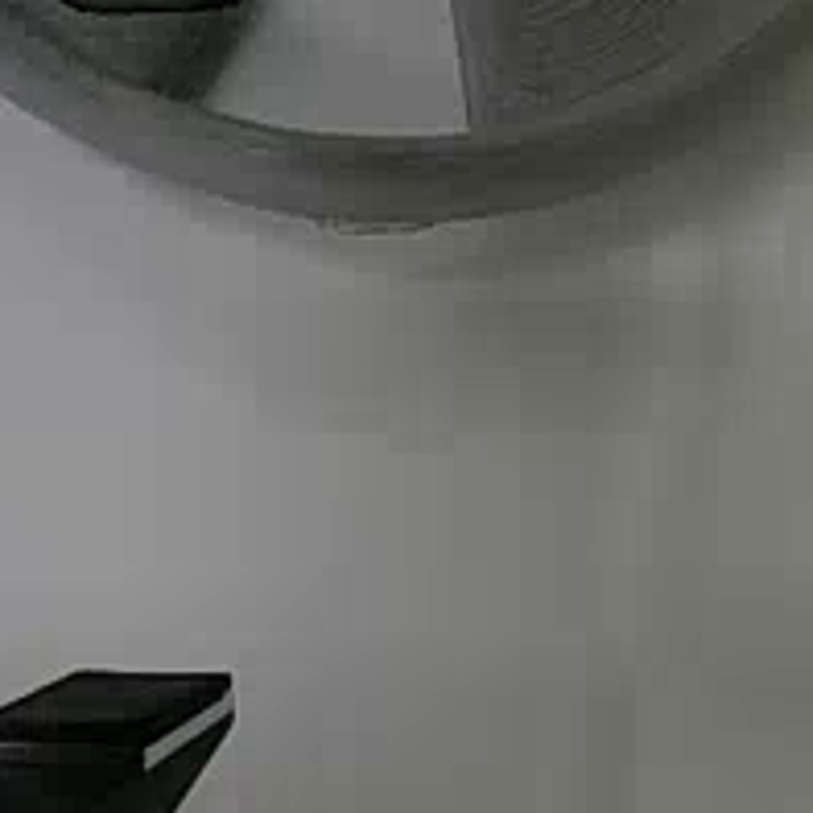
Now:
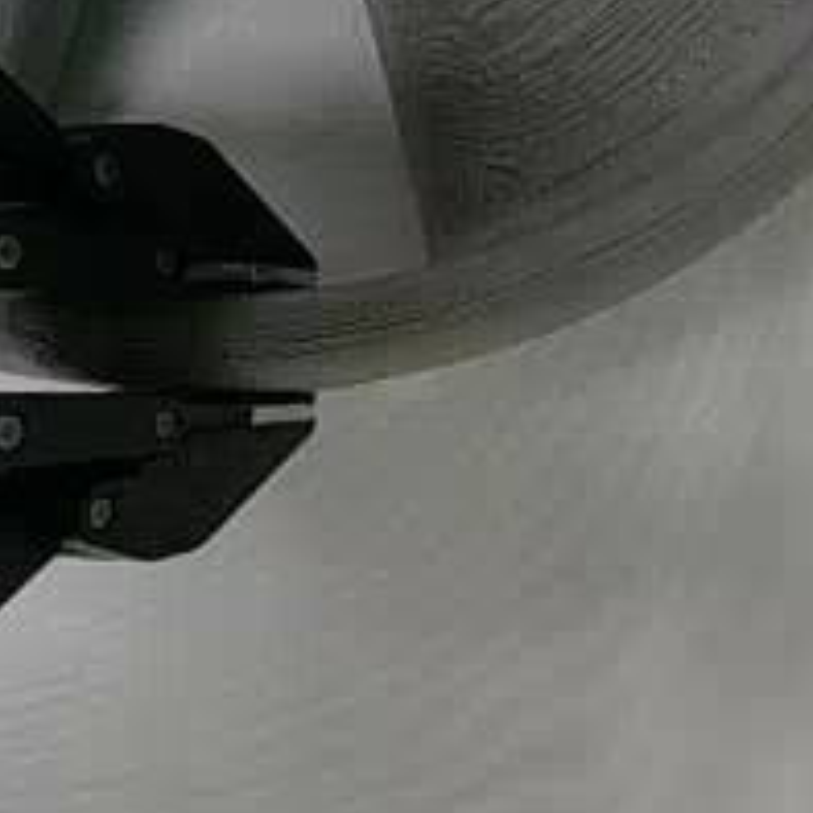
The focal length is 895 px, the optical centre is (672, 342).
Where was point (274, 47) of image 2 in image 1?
[348, 44]
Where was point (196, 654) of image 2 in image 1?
[284, 493]
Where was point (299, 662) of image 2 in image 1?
[362, 501]
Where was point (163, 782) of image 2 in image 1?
[258, 593]
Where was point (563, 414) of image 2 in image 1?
[562, 314]
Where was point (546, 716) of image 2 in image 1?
[551, 546]
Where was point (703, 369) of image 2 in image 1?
[667, 280]
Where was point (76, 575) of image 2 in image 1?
[196, 433]
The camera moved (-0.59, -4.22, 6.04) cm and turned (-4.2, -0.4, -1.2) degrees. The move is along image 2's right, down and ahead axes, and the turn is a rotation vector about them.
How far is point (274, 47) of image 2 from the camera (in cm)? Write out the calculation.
In image 1: (348, 44)
Lens distortion: small
Corrected for the turn = (348, 44) rotated by (4.2, 0.4, 1.2) degrees = (353, -37)
Parallax in y = -37 - 47 = -84 px
Pixels from centre = -37 - 342 = -379 px
Depth = (focal length · move down - pixels from centre · move ahead) / parallax = (895 · (-4.22) - (-379) · 6.04) / (-84) = (-3776.9 - (-2289.16)) / (-84) = -1487.74 / (-84) = 17.7 cm
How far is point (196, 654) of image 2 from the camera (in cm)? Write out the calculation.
In image 1: (284, 493)
Lens distortion: small
Corrected for the turn = (284, 493) rotated by (4.2, 0.4, 1.2) degrees = (293, 418)
Parallax in y = 418 - 654 = -236 px
Pixels from centre = 418 - 342 = 76 px
Depth = (focal length · move down - pixels from centre · move ahead) / parallax = (895 · (-4.22) - 76 · 6.04) / (-236) = (-3776.9 - 459.04) / (-236) = -4235.94 / (-236) = 17.9 cm
